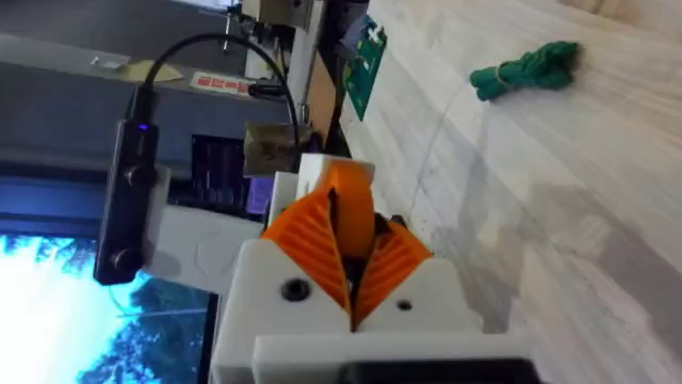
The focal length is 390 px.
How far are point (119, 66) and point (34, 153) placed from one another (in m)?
0.96

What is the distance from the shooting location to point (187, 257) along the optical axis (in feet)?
0.99

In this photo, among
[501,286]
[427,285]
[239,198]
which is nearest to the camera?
[427,285]

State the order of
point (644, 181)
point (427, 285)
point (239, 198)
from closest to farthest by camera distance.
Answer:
1. point (427, 285)
2. point (644, 181)
3. point (239, 198)

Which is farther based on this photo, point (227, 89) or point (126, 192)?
point (227, 89)

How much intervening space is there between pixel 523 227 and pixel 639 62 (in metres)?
0.13

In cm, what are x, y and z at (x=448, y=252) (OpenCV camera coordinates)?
(10.6, 6.9, 40.5)

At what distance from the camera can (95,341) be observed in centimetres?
326.7

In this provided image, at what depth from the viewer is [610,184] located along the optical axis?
0.780 feet

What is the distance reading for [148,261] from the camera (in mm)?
302

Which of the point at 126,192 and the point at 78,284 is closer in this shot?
the point at 126,192

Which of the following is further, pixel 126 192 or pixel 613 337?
pixel 126 192

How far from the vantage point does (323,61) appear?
65.75 inches

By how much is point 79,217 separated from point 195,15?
2.39m

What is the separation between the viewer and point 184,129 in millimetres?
3250

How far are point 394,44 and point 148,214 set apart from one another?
0.47 meters

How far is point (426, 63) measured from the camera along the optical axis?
50.2 cm

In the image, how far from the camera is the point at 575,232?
25.8 centimetres

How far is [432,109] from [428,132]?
28mm

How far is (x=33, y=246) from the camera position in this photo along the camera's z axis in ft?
10.19

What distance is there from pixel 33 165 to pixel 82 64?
3.013 ft

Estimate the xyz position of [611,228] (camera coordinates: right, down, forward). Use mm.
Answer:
(160, 26, 234)

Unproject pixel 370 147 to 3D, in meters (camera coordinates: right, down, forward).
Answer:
(0.043, -0.067, 0.677)
